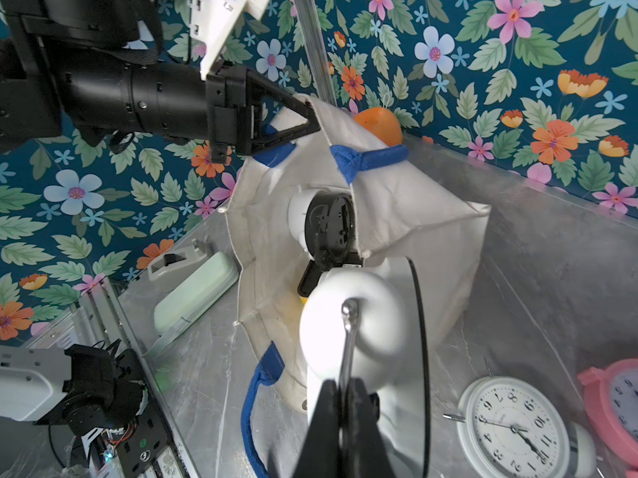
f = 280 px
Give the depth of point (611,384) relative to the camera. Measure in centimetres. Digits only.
31.3

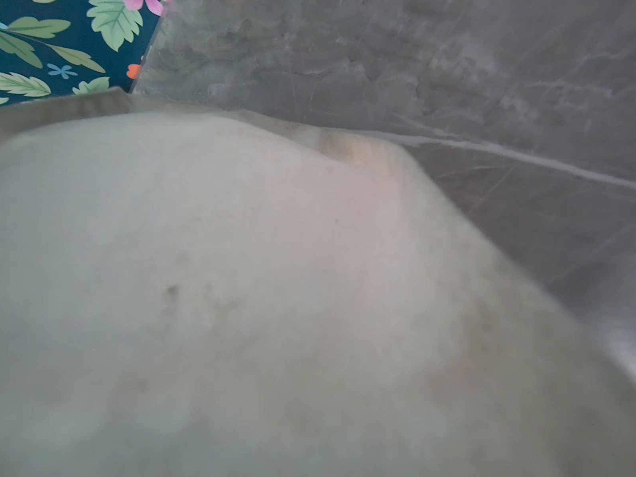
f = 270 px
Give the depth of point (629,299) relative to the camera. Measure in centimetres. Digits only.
10.0

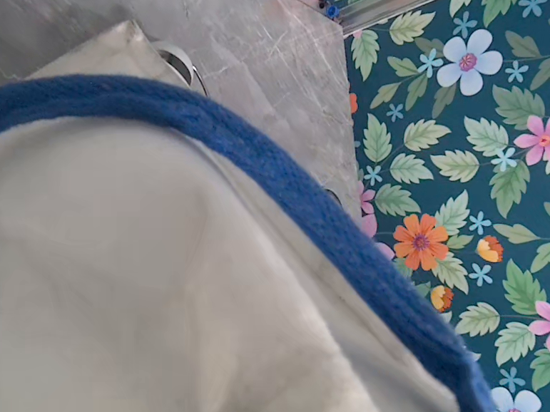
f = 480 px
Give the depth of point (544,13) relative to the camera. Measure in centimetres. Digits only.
72.0

